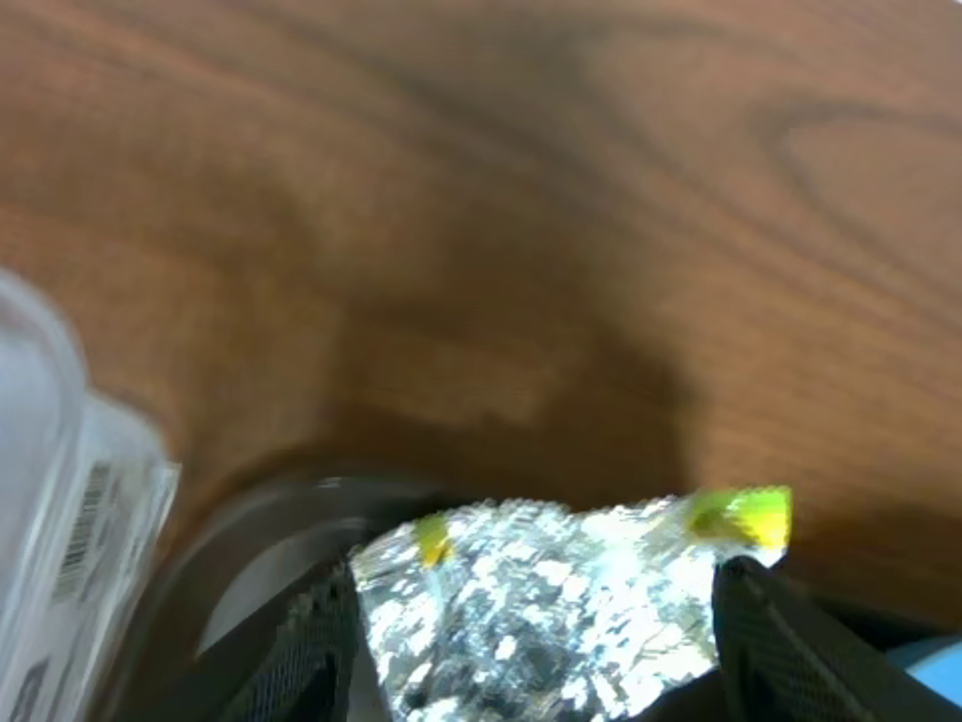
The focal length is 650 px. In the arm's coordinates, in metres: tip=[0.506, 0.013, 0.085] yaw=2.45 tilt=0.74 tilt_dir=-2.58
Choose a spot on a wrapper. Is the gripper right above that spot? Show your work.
Wrapper: pixel (536, 604)
Spot straight below the gripper: (462, 564)
Gap right in the picture ≈ 0.018 m
Gap up in the picture ≈ -0.009 m
Picture right, in the arm's axes = (cos(yaw), sin(yaw)) = (cos(2.45), sin(2.45)) = (-0.770, 0.638)
Picture up, in the arm's axes = (-sin(yaw), cos(yaw)) = (-0.638, -0.770)
Move = gap right × picture right + gap up × picture up = 0.018 × (-0.770, 0.638) + (-0.009) × (-0.638, -0.770) = (-0.008, 0.018) m
New position = tip + move = (0.506, 0.013) + (-0.008, 0.018) = (0.498, 0.031) m
Length of the move = √((-0.008)² + 0.018²) = 0.01970 m
Lined up (within 0.02 m)? 0.01970 < 0.02, so yes
